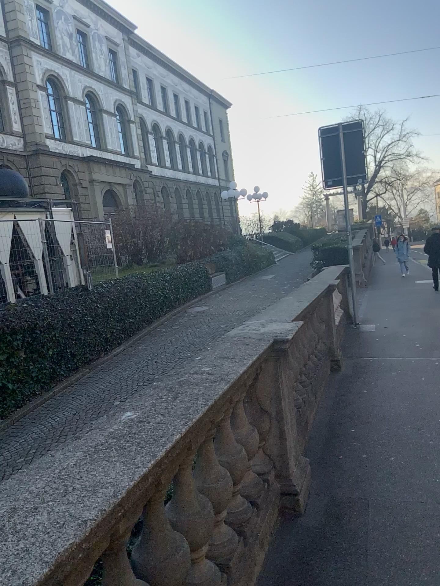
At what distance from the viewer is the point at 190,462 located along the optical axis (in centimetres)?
186

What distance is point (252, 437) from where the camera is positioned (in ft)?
8.71

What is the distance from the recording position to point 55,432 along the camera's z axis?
1.45 metres

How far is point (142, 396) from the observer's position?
171cm

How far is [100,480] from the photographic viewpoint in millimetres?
1110

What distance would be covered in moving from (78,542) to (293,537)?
1.97 m

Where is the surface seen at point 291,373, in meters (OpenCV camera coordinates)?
(0.53, 0.64, 3.59)

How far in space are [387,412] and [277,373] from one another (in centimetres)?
191

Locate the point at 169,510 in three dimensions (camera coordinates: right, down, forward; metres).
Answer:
(-0.18, 0.82, 1.77)

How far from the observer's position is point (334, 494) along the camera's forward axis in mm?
2980

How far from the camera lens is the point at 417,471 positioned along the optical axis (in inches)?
126

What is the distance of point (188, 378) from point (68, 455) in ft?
2.33

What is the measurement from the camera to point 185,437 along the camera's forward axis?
1.49 m

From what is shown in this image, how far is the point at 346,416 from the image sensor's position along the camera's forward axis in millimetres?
4238

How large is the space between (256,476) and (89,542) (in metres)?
1.81

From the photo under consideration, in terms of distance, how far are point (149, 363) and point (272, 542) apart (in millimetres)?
1207

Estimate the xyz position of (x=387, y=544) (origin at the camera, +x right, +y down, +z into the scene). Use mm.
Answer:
(859, 1319, 2475)
